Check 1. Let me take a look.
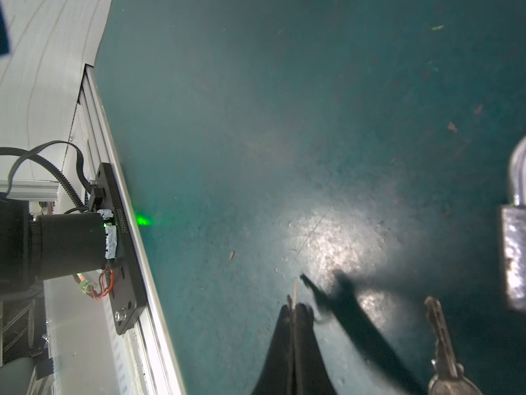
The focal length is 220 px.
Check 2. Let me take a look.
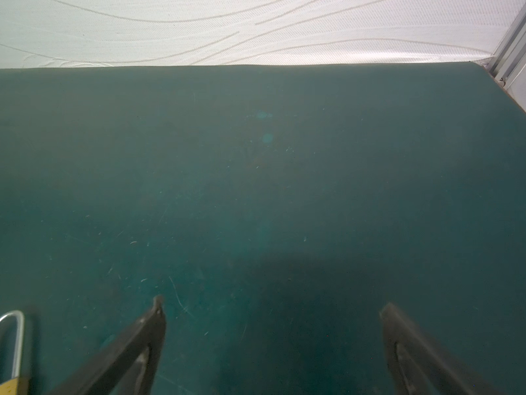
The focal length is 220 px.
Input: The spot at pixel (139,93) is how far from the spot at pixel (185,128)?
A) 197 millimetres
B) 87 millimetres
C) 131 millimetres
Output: C
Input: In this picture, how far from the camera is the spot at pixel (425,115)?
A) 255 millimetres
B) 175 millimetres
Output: A
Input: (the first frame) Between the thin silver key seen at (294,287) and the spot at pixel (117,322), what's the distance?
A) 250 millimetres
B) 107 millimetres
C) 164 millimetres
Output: A
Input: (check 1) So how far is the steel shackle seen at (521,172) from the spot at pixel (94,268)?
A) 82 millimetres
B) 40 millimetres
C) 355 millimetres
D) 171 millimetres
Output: C
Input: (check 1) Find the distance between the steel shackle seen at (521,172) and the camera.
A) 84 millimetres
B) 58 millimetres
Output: B
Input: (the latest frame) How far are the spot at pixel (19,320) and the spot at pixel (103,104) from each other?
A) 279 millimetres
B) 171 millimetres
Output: A
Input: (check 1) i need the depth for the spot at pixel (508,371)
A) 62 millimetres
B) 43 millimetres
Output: A
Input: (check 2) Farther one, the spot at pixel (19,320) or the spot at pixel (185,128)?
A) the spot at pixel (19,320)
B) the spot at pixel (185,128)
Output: B
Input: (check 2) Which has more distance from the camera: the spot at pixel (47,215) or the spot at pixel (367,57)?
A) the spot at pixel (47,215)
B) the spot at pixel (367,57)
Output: B
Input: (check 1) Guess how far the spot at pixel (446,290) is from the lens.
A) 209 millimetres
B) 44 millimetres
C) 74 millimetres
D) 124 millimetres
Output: C
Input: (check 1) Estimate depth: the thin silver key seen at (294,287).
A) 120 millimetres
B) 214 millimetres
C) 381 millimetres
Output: A
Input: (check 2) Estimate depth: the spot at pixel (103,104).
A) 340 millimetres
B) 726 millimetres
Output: A
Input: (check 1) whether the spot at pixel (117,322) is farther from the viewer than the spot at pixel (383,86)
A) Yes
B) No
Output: A
